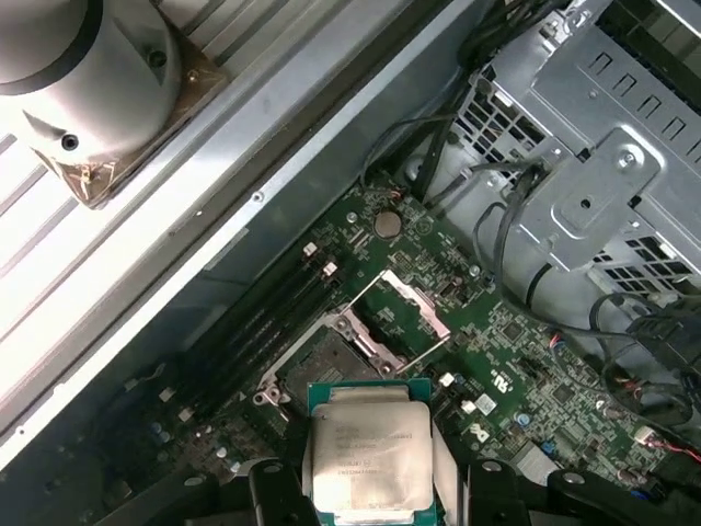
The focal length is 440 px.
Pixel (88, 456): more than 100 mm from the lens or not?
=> yes
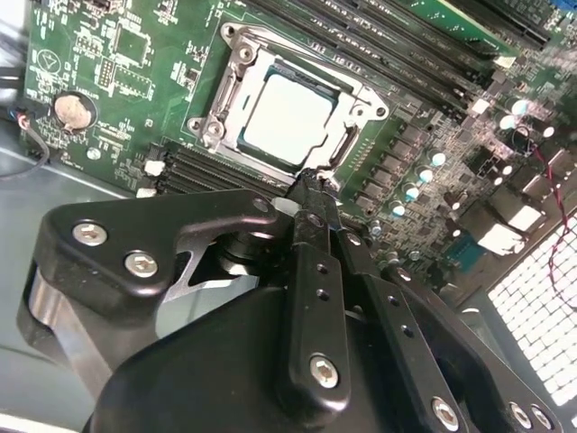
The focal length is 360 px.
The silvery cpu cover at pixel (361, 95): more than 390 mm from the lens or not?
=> no
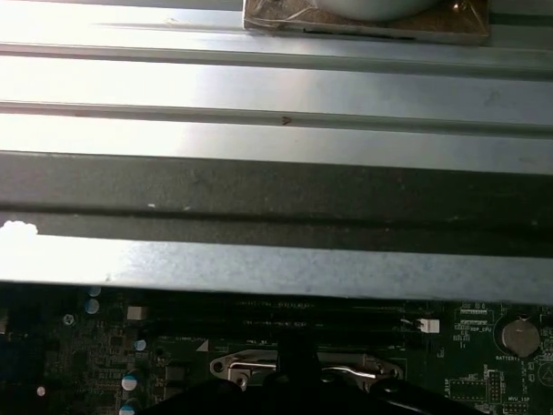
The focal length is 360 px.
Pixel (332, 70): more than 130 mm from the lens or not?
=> yes
